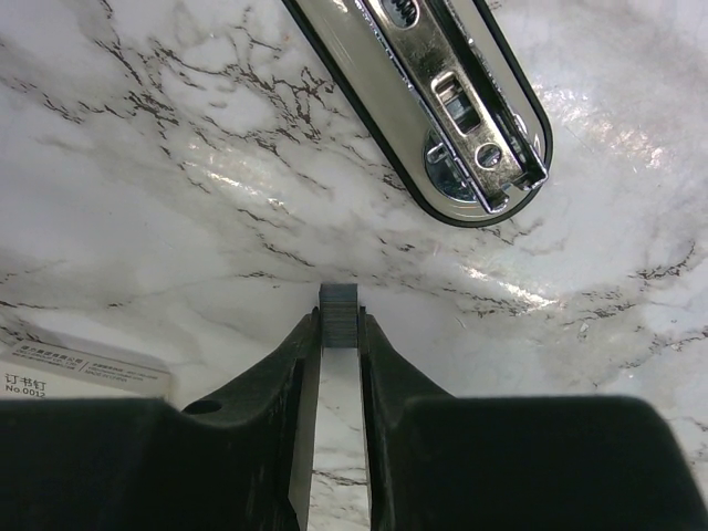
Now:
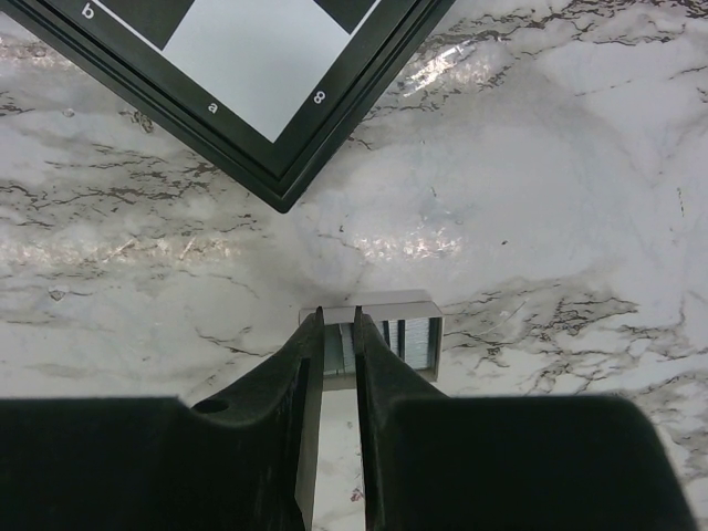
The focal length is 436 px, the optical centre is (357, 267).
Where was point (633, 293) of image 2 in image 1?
out of view
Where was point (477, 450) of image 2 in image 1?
on the gripper
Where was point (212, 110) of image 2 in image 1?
out of view
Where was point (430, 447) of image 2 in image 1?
on the gripper
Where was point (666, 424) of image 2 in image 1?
out of view
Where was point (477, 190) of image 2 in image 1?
out of view
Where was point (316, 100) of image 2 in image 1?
out of view
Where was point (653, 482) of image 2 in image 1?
on the gripper
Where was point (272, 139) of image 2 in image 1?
out of view
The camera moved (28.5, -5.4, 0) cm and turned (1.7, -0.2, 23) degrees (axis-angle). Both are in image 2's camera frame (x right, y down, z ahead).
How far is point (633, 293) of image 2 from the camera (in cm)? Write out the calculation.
Same point in image 1: out of view, so can't triangulate
Depth by eye ≈ 18.7 cm
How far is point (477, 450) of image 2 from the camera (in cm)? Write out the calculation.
Same point in image 1: it moves with the camera, so can't triangulate
Depth by eye ≈ 3.2 cm
